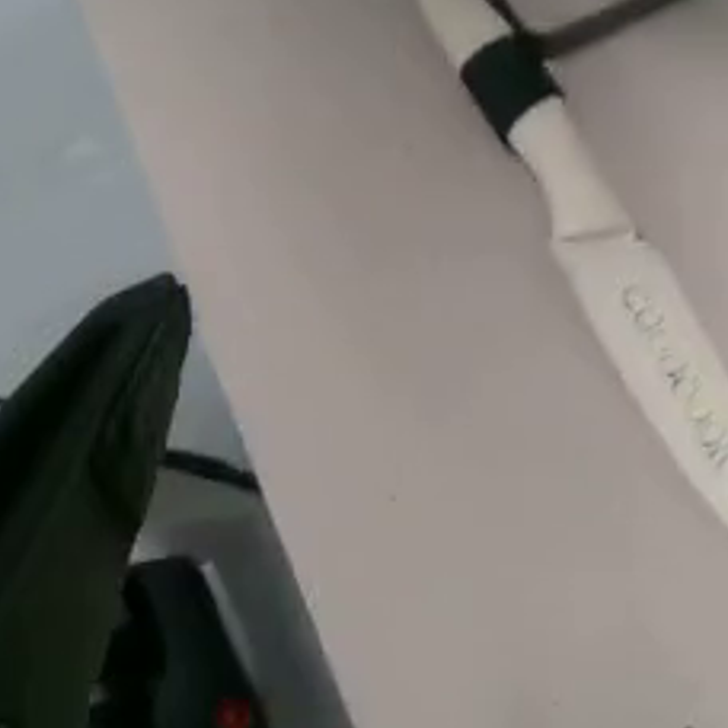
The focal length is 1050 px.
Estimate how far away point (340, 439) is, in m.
0.274
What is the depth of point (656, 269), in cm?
27.8
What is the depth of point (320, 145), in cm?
29.8
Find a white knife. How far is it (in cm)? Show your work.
Location: (646, 330)
Opposite edges: (581, 307), (662, 261)
Span in the image = √((662 - 581)² + (307 - 261)²) = 93 px
Actual span ≈ 2.5 cm
Distance = focal length × actual span / span in the image = 1050 × 2.5 / 93 = 28.2 cm
